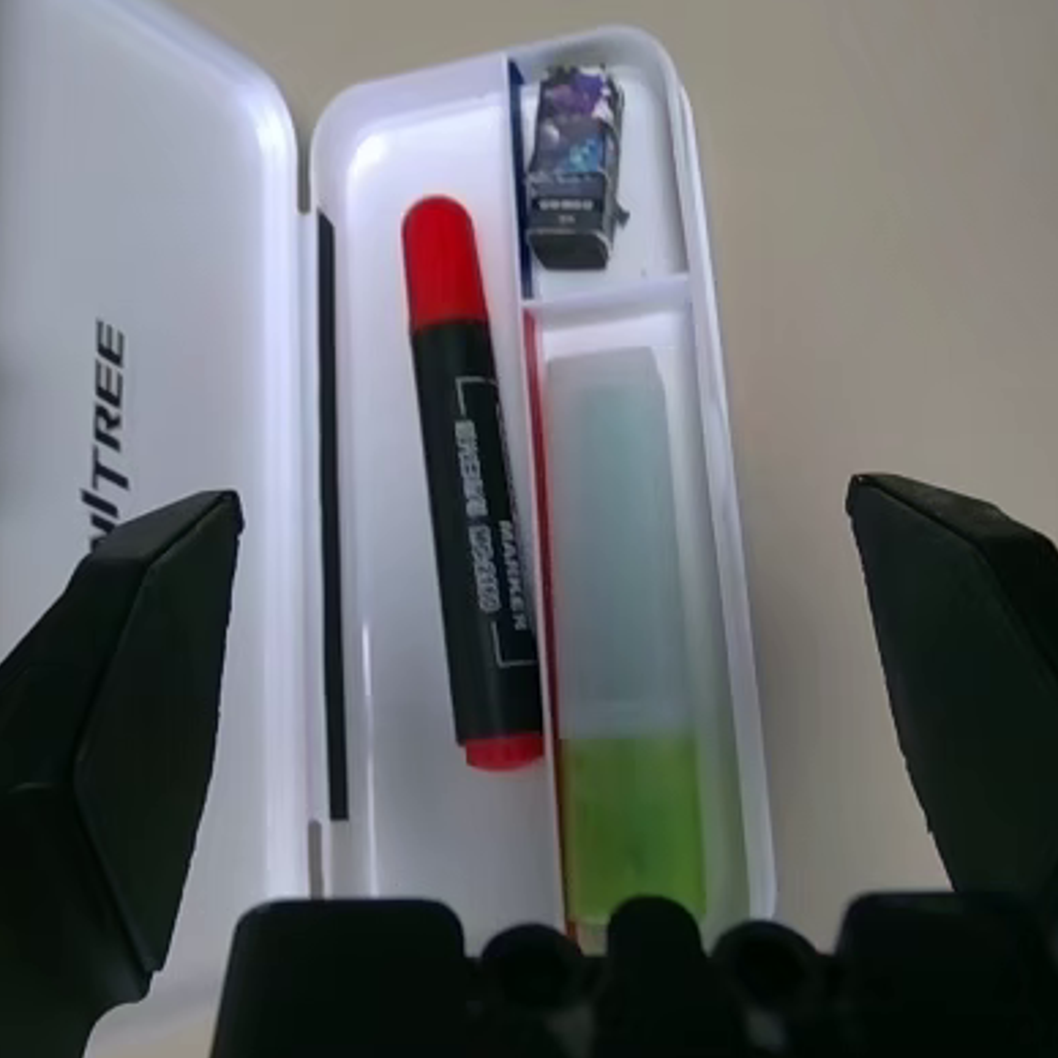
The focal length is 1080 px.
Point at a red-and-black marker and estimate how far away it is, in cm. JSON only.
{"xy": [486, 612], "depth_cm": 21.3}
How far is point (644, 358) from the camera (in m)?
0.227
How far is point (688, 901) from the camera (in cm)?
19.4
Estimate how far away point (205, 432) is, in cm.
21.9
